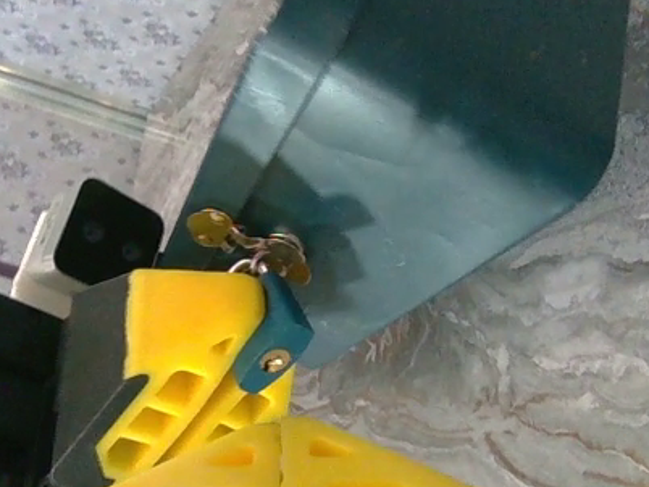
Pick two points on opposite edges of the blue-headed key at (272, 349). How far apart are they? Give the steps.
Actual span: about 2.8 cm
Edges: (260, 391), (290, 293)
Span in pixels = sqrt((290 - 260)^2 + (391 - 293)^2) = 102 px
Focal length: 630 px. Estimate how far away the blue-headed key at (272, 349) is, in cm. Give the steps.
Depth = focal length * actual span / span in pixels = 630 * 2.8 / 102 = 17.3 cm
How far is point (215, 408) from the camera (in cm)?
17.3
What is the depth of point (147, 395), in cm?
16.1
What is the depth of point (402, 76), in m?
0.122
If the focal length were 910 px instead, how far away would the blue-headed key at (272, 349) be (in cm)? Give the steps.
Depth = focal length * actual span / span in pixels = 910 * 2.8 / 102 = 25.0 cm
